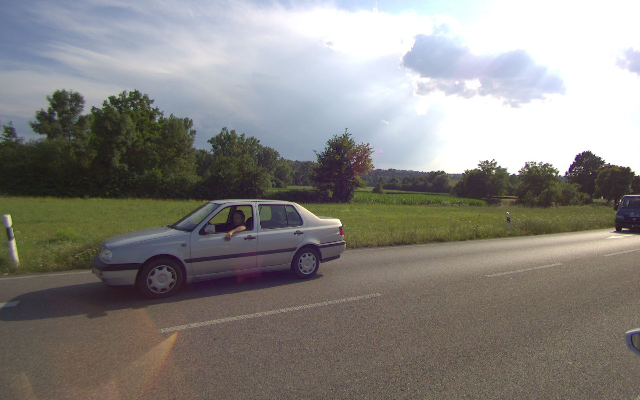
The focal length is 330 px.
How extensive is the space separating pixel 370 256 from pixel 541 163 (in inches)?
3113

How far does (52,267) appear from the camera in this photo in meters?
6.38

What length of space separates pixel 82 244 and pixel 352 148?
3803 cm

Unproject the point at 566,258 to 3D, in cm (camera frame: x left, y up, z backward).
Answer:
(-650, -143, -874)

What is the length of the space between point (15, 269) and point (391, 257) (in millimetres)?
7780

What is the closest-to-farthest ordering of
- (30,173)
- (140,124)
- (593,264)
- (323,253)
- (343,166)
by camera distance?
(323,253) → (593,264) → (30,173) → (343,166) → (140,124)

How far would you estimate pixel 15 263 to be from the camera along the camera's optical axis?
6283 millimetres

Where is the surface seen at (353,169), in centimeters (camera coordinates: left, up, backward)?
(-423, 427, -4453)

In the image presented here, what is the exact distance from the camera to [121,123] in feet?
117

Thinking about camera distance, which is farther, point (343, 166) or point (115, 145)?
point (343, 166)

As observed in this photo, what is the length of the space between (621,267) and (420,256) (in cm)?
451

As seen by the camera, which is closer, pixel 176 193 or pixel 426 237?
pixel 426 237

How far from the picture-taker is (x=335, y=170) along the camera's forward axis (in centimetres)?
4490

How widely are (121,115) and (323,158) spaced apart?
944 inches

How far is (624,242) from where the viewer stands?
12.4 metres

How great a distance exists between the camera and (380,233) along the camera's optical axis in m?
11.6

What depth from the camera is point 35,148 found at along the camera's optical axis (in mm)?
31847

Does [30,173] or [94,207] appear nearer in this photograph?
[94,207]

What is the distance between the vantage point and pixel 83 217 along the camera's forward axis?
13.5 m

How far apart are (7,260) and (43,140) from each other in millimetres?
36812

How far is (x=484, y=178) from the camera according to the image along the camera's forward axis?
74.6 meters

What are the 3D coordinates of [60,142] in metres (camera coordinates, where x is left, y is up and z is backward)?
(28.77, 6.36, -36.00)

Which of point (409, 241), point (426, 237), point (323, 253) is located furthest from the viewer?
point (426, 237)
